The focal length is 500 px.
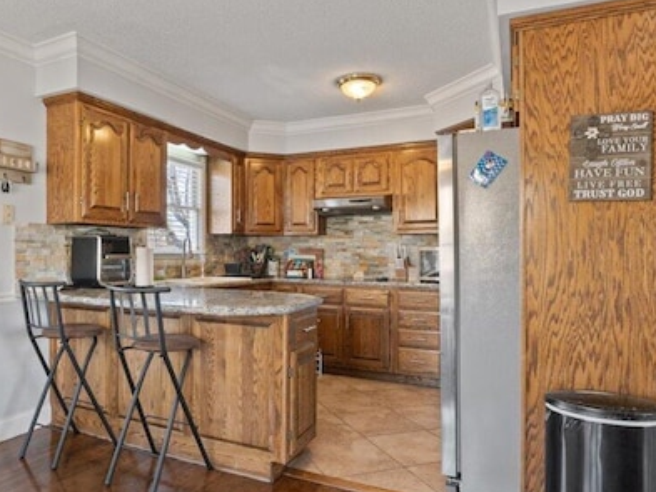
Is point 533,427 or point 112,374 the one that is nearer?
point 533,427

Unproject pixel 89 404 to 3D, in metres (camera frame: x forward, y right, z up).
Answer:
(3.06, -1.58, -1.05)

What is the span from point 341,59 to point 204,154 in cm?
183

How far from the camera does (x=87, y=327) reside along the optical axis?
2.83m

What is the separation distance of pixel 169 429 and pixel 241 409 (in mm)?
413

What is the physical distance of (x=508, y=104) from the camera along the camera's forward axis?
2.61 m

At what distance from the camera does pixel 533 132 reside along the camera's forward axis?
238cm

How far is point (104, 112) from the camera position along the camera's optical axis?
346 centimetres

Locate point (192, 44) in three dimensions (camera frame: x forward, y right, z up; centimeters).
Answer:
(335, -93, 137)

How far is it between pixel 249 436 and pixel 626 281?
1.91 m

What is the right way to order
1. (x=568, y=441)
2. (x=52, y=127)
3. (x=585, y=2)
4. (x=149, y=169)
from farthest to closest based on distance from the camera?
(x=149, y=169) > (x=52, y=127) > (x=585, y=2) > (x=568, y=441)

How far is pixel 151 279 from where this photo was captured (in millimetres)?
3191

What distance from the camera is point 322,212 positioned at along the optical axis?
18.4 feet

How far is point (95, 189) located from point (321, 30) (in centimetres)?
187

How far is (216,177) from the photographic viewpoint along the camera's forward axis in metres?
5.35

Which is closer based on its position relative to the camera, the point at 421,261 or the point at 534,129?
the point at 534,129

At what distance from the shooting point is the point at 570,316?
7.59 ft

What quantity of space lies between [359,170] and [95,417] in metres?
3.54

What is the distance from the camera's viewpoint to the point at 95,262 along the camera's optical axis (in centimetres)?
337

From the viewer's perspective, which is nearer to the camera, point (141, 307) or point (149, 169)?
point (141, 307)

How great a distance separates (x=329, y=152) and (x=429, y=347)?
7.52ft

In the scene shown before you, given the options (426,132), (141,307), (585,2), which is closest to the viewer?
(585,2)

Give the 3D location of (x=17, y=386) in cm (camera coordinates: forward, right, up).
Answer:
(306, -209, -95)
